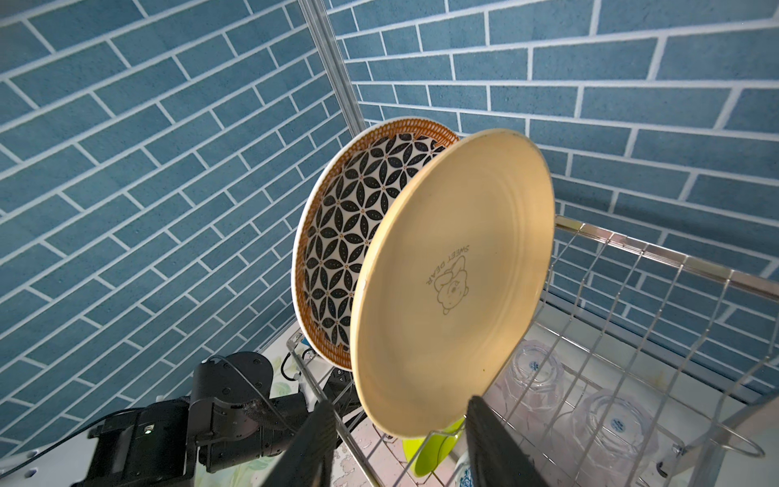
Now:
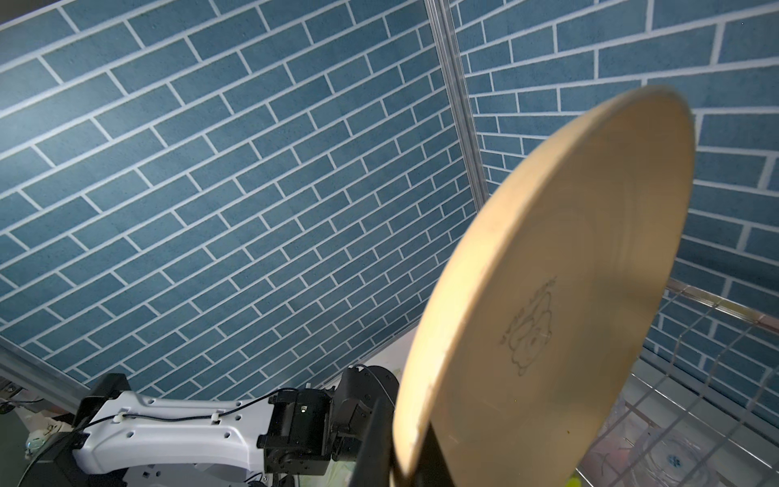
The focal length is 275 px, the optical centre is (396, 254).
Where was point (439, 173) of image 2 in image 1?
[317, 128]
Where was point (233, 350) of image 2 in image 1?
[64, 382]
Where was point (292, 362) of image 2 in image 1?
[167, 374]
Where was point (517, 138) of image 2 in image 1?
[389, 85]
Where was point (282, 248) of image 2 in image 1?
[114, 235]
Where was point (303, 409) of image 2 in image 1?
[148, 430]
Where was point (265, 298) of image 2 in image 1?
[101, 303]
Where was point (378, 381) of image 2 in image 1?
[237, 370]
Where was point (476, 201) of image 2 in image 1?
hidden
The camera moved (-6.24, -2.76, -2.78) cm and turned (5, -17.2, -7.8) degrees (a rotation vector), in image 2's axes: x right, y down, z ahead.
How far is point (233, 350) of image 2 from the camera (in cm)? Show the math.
Same point in image 1: (64, 382)
Lens distortion: small, but non-square pixels can throw off triangulation
Depth: about 67.6 cm
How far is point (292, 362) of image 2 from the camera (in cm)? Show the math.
Same point in image 1: (167, 374)
Lens distortion: small, but non-square pixels can throw off triangulation
Depth: about 75.8 cm
